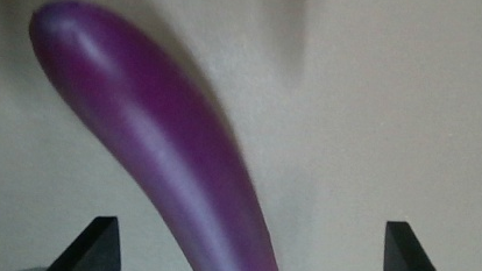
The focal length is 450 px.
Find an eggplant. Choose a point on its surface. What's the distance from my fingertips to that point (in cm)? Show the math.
Where the fingertips would meet: pixel (251, 253), depth ≈ 16.4 cm
Eggplant: pixel (117, 78), depth ≈ 14.9 cm
Forward = object depth - fingertip depth = 14.9 - 16.4 = -1.5 cm
Right of the fingertips ≈ -4.3 cm
Down from the fingertips ≈ -6.4 cm
Distance = √(forward² + right² + down²) = √((-1.5)² + (-4.3)² + (-6.4)²) = 7.9 cm
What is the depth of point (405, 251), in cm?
13.1
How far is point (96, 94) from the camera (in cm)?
15.0
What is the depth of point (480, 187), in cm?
26.6
